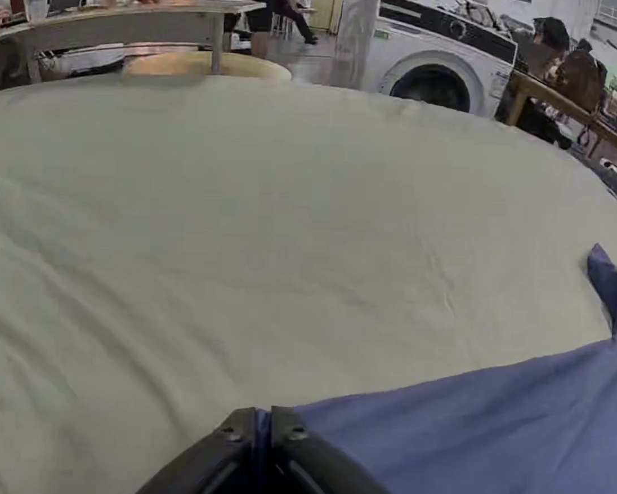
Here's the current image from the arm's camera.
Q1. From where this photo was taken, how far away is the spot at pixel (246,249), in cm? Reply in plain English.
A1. The spot at pixel (246,249) sits about 25.4 centimetres away.

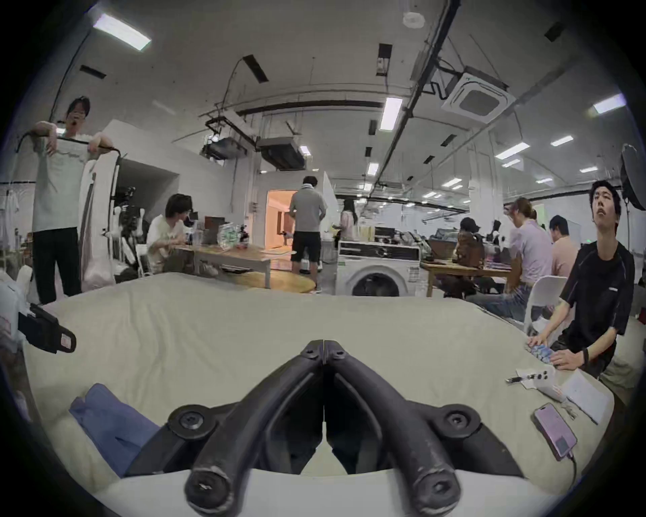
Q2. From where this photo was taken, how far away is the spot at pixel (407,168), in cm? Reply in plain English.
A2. The spot at pixel (407,168) sits about 751.8 centimetres away.

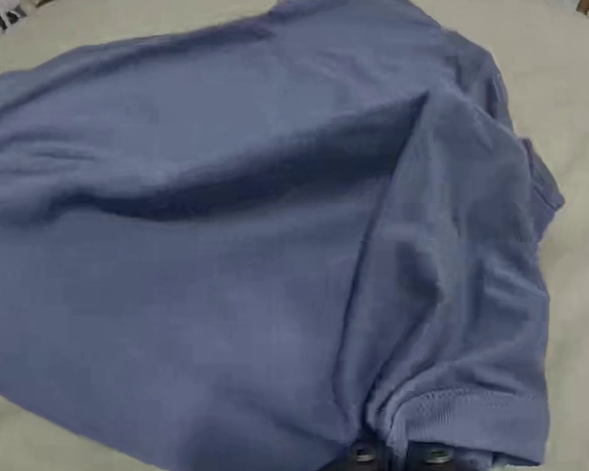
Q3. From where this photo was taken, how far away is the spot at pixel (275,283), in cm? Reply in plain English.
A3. The spot at pixel (275,283) sits about 13.9 centimetres away.

